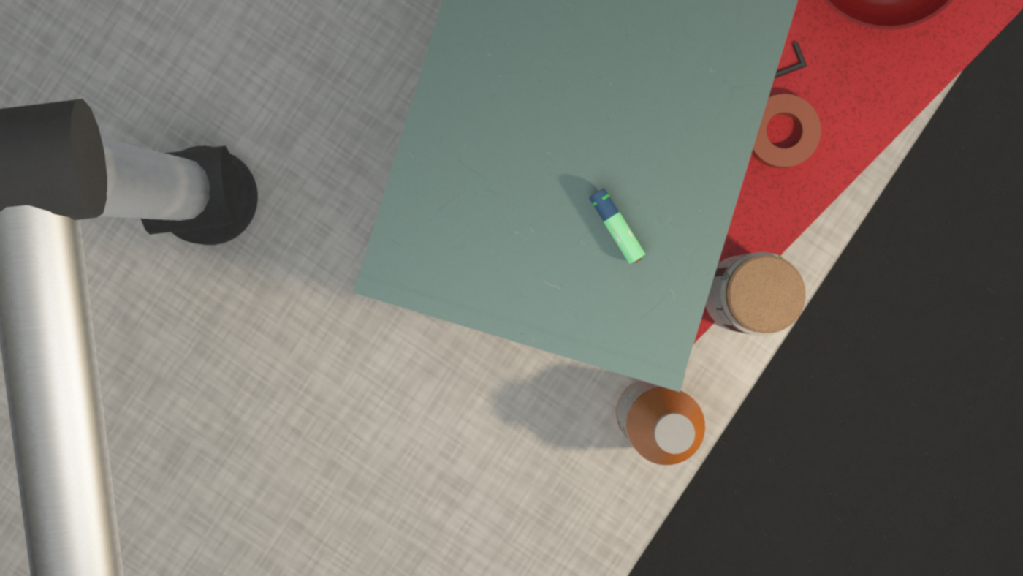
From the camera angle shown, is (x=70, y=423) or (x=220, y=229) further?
(x=220, y=229)

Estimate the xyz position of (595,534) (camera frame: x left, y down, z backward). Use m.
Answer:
(-0.074, 0.218, -1.310)

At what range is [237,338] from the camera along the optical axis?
131.0cm

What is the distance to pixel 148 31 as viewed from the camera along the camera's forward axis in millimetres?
1311

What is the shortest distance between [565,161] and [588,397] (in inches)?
19.89

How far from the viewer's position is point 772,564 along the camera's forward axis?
2193 mm

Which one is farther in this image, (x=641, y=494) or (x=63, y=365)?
(x=641, y=494)

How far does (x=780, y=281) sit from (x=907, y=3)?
0.304m

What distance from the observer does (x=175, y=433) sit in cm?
131.0

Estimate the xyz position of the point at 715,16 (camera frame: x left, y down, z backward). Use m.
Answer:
(-0.115, -0.153, -0.835)

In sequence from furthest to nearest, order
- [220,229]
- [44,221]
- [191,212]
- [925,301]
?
[925,301] > [220,229] > [191,212] > [44,221]

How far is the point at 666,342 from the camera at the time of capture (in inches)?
32.87

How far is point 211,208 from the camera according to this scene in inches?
46.90

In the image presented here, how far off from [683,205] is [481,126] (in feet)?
0.401

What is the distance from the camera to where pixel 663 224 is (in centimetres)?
83.5

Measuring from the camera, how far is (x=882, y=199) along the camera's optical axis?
2194mm

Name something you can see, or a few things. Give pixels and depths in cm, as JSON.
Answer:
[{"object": "bottle", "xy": [660, 422], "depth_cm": 111.4}]

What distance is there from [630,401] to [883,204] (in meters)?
1.103
